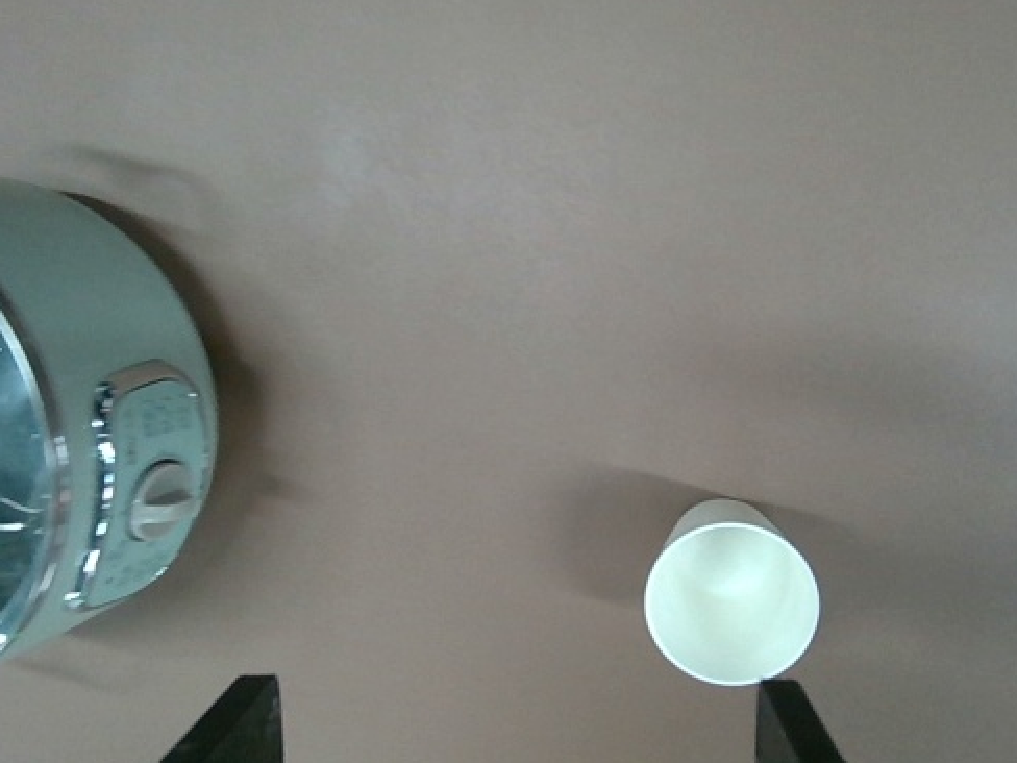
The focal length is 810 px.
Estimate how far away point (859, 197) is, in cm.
40.2
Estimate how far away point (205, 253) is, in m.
0.45
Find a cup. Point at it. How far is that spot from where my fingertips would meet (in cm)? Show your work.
Where the fingertips would meet: pixel (518, 723), depth ≈ 16.4 cm
Cup: pixel (759, 595), depth ≈ 40.8 cm
Forward = object depth − fingertip depth = 40.8 − 16.4 = 24.4 cm
Right of the fingertips ≈ 10.6 cm
Down from the fingertips ≈ 2.7 cm
Total distance = √(forward² + right² + down²) = √(24.4² + 10.6² + 2.7²) = 26.7 cm
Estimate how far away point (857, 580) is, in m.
0.43
